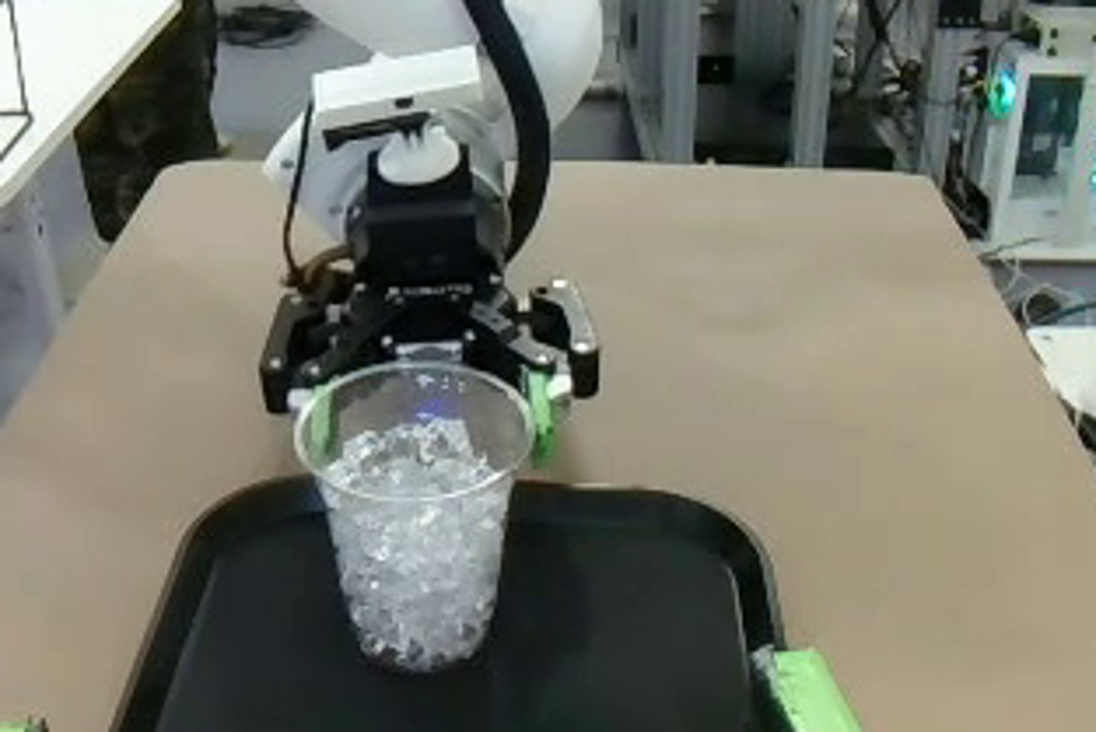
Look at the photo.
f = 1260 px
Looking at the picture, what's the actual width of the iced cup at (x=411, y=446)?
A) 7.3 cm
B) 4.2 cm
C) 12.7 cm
A)

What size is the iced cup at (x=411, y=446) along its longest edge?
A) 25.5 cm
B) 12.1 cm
B)

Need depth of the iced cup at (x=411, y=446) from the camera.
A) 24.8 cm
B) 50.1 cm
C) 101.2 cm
B)

